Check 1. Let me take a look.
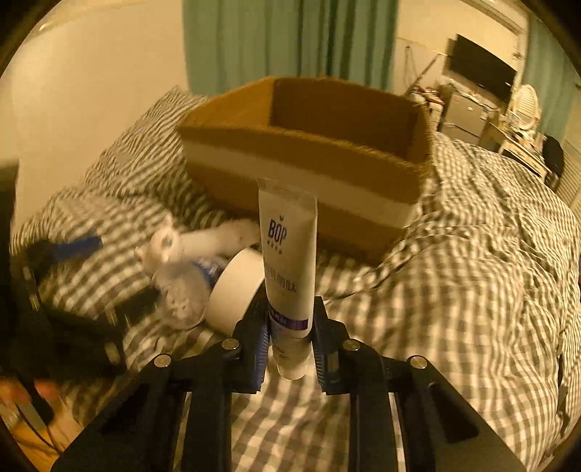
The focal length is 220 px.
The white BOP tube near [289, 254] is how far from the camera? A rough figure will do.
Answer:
Roughly 7 centimeters.
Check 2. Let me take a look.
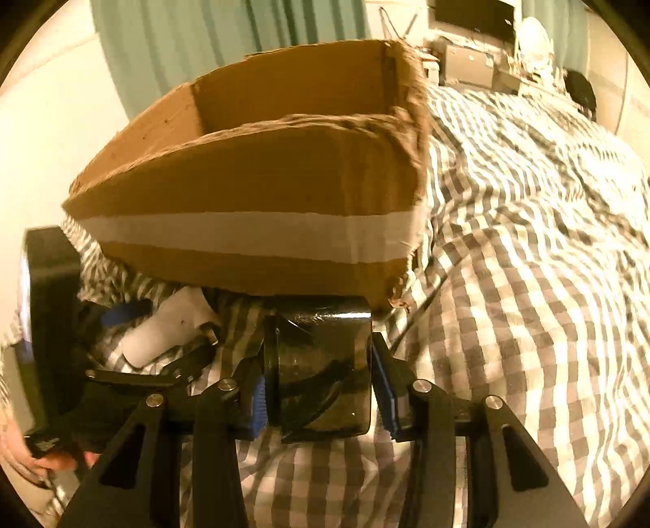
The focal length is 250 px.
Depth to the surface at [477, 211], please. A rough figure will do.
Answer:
Roughly 20 centimeters.
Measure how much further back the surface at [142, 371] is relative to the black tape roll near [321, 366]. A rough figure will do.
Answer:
Roughly 7 centimeters.
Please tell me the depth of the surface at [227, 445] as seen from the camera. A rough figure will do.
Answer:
Roughly 5 centimeters.
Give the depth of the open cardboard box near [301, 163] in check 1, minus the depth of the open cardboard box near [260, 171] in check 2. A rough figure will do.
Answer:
10 centimeters.
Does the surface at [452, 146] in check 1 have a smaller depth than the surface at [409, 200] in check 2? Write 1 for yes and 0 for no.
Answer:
0
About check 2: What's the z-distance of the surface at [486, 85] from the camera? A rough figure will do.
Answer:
Roughly 116 centimeters.
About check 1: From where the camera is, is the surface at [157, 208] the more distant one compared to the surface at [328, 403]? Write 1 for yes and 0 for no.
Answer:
1
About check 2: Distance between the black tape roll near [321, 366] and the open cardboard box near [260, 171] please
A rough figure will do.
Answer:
Roughly 8 centimeters.
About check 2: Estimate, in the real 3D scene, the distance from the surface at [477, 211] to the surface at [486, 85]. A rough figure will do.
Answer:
Roughly 194 centimeters.
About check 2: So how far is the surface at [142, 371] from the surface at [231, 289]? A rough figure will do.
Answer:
Roughly 13 centimeters.
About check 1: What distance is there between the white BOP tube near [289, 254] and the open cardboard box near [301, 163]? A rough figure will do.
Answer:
Roughly 13 centimeters.
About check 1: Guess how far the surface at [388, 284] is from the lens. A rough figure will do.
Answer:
Roughly 21 centimeters.
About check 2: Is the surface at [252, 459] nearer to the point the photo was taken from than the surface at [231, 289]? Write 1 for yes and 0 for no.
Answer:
1
